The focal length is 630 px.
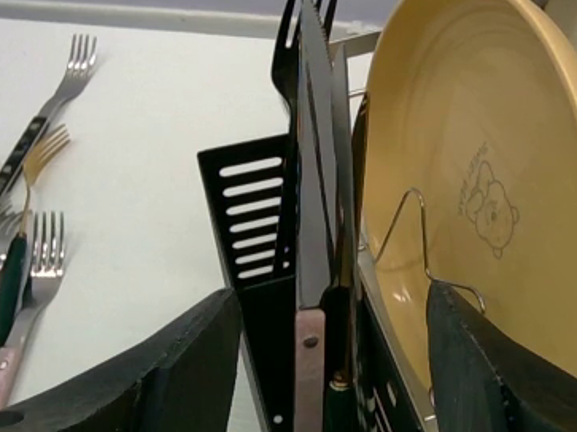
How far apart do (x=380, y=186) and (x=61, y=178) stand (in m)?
0.282

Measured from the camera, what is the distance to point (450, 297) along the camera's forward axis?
0.127 meters

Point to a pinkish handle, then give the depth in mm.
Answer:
(307,383), 233 mm

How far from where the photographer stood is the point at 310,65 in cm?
20.4

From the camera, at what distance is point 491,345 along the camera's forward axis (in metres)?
0.100

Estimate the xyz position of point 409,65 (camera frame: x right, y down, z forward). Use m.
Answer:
(0.060, -0.075, 0.309)

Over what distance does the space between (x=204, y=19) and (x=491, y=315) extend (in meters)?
0.471

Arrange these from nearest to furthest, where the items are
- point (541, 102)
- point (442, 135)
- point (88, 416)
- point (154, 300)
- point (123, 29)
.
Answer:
point (88, 416)
point (541, 102)
point (442, 135)
point (154, 300)
point (123, 29)

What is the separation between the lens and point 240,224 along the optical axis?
0.331 metres

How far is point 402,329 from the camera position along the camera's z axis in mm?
322

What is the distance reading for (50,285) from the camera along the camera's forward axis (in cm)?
43.9

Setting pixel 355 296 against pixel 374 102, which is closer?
pixel 355 296

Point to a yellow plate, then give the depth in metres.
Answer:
(509, 199), 0.258 metres

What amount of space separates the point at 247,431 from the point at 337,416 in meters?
0.131

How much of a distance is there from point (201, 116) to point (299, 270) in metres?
0.336

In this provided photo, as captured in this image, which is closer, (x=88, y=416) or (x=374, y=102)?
(x=88, y=416)

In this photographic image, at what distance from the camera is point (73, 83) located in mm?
579

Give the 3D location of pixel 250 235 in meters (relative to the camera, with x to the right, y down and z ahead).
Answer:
(-0.019, 0.010, 0.322)

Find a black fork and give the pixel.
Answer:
(286, 70)

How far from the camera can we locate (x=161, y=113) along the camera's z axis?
0.543 m
